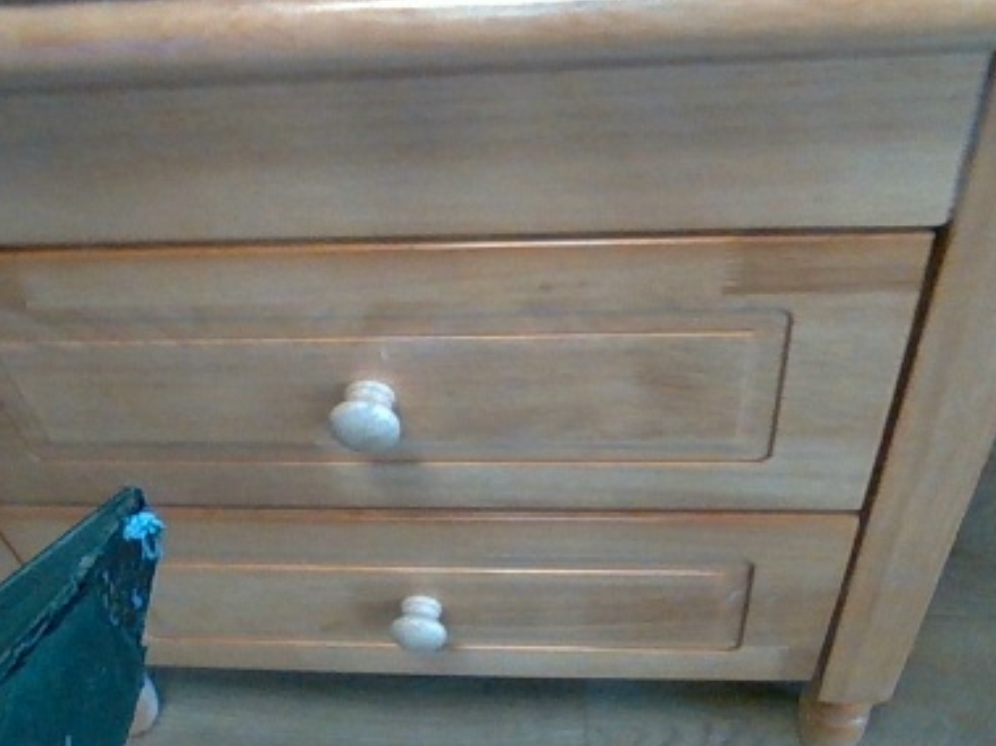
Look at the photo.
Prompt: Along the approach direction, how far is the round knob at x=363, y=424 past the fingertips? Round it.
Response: 0.21 m forward.

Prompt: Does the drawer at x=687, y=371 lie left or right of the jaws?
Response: Confirmed: right.

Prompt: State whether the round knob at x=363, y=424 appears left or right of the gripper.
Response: Left, no doubt.

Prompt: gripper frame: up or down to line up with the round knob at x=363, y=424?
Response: Go down.

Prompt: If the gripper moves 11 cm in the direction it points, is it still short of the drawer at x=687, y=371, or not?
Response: yes

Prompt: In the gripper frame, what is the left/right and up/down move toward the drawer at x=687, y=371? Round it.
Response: It's 0.06 m right and 0.14 m down in the gripper's frame.

